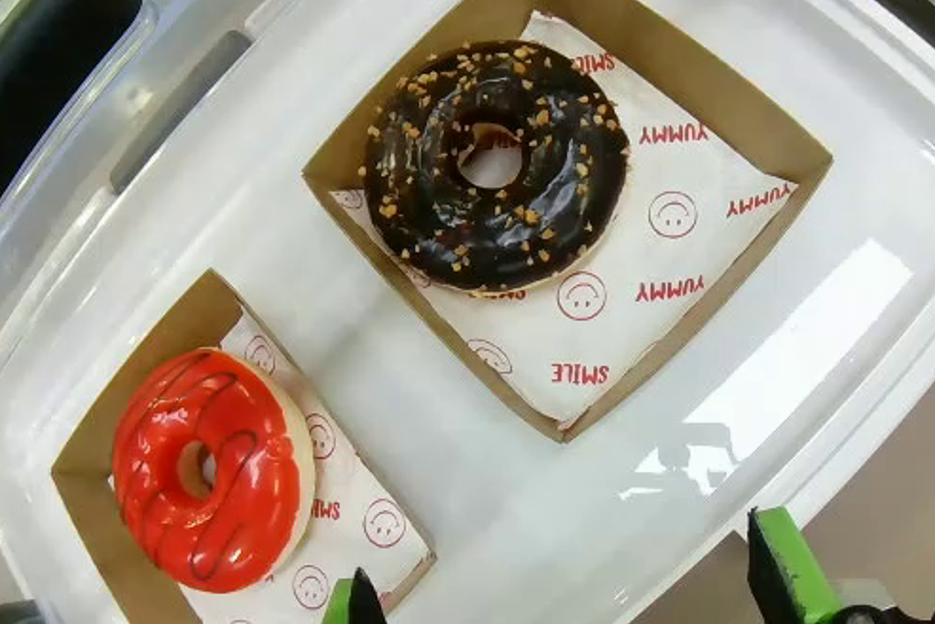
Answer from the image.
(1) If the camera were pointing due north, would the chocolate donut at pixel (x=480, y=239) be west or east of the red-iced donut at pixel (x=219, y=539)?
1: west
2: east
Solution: 2
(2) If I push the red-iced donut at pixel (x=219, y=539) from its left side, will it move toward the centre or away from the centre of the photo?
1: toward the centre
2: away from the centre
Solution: 1
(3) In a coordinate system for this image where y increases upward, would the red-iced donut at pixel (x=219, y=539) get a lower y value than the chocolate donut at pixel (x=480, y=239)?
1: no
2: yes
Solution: 2
